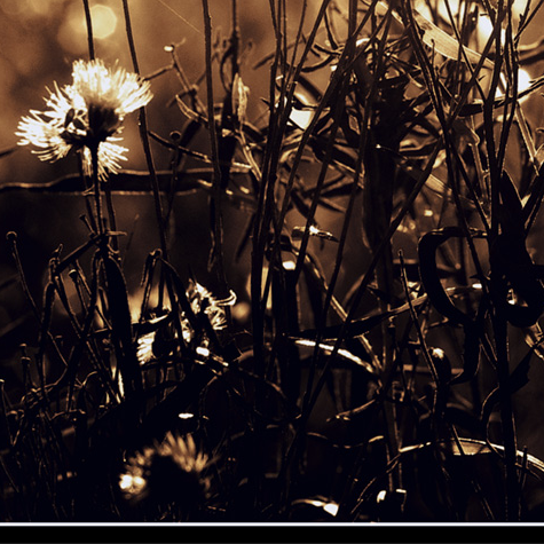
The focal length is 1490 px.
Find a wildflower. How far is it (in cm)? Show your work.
Location: (86, 116)
Opposite edges: (36, 152), (139, 77)
Span in pixels = √((139 − 36)² + (152 − 77)²) = 127 px
Actual span ≈ 3.6 cm
Distance = focal length × actual span / span in pixels = 1490 × 3.6 / 127 = 42.2 cm
